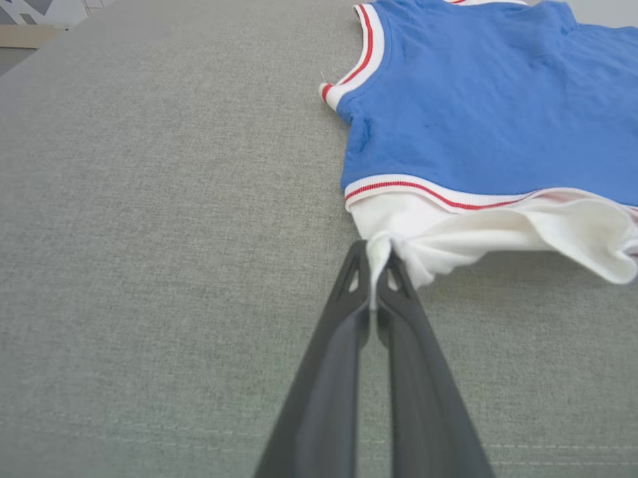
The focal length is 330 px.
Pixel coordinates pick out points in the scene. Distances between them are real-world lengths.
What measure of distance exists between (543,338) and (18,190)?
303mm

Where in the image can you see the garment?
(533,113)

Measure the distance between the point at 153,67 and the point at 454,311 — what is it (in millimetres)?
297

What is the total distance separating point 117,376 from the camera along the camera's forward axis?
15.3 centimetres

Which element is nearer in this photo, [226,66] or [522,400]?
[522,400]

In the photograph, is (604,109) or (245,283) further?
(604,109)

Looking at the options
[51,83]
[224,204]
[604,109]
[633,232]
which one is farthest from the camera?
[51,83]

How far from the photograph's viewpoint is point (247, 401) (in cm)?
14.6

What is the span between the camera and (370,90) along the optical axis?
234mm

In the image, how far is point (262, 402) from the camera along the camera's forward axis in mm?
146

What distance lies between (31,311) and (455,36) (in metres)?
0.360

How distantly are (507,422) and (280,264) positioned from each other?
0.437ft

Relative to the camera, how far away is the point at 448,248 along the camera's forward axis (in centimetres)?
13.5

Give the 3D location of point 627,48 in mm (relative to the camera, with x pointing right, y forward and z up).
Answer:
(306, 270, 192)

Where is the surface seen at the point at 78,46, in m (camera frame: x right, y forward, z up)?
(-0.226, 0.315, 0.182)

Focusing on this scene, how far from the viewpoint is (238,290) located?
0.565 feet

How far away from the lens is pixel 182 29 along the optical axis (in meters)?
0.316

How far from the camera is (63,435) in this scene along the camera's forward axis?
0.469 feet
